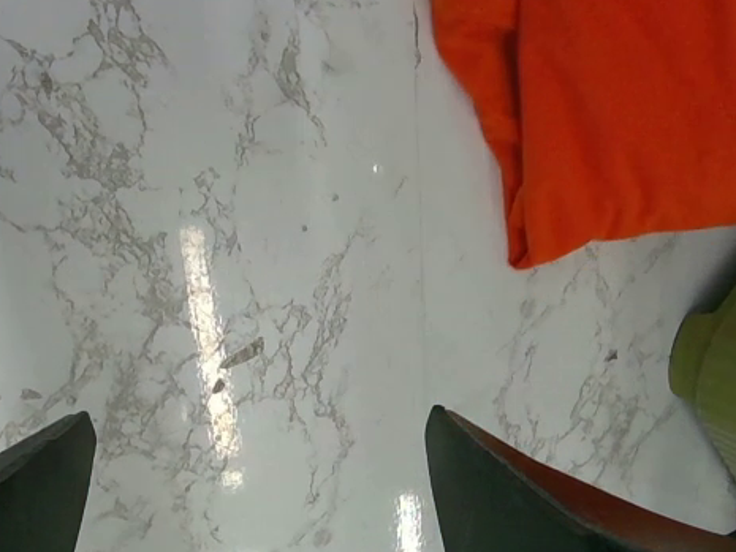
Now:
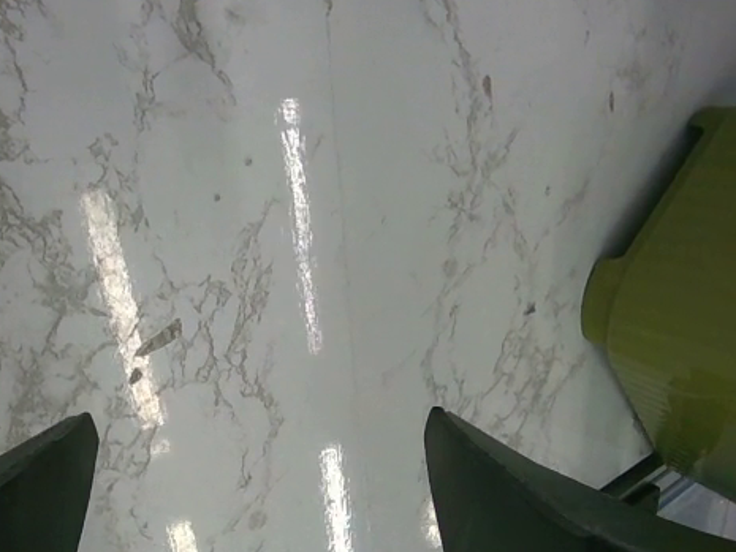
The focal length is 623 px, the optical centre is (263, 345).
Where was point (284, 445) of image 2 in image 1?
[352, 466]
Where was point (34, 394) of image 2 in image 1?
[128, 394]
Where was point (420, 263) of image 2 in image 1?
[497, 301]
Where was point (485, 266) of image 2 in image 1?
[564, 309]
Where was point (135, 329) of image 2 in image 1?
[221, 343]
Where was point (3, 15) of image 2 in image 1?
[133, 66]
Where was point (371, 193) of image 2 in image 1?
[450, 232]
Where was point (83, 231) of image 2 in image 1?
[183, 252]
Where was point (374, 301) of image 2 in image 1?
[449, 335]
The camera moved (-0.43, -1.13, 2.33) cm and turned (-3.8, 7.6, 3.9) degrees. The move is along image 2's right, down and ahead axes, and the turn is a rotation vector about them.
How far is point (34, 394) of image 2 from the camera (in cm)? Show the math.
Match in image 1: (128, 394)
Lens distortion: small
With the camera's turn undone = (128, 394) rotated by (3.8, -7.6, -3.9) degrees = (41, 366)
Parallax in y = 366 - 394 = -28 px
Pixels from centre = 366 - 345 = 21 px
Depth = (focal length × move down - pixels from centre × move ahead) / parallax = (623 × (-1.13) - 21 × 2.33) / (-28) = (-703.99 - 48.93) / (-28) = -752.92 / (-28) = 26.9 cm
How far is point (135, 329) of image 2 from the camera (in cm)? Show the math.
Match in image 1: (221, 343)
Lens distortion: small
With the camera's turn undone = (221, 343) rotated by (3.8, -7.6, -3.9) degrees = (135, 307)
Parallax in y = 307 - 329 = -22 px
Pixels from centre = 307 - 345 = -38 px
Depth = (focal length × move down - pixels from centre × move ahead) / parallax = (623 × (-1.13) - (-38) × 2.33) / (-22) = (-703.99 - (-88.54)) / (-22) = -615.45 / (-22) = 28.0 cm
